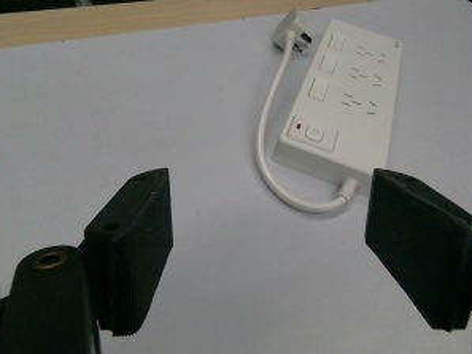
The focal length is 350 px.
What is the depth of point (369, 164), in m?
0.26
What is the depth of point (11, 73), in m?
0.30
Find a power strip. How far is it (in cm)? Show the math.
Position in the image: (336, 134)
Edges: (301, 89), (391, 120)
Apparent size = √((391 − 301)² + (120 − 89)²) = 95 px
True size ≈ 8.2 cm
Distance from the camera = focal length × true size ÷ apparent size = 350 × 8.2 ÷ 95 = 30.2 cm
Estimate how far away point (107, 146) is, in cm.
26.7
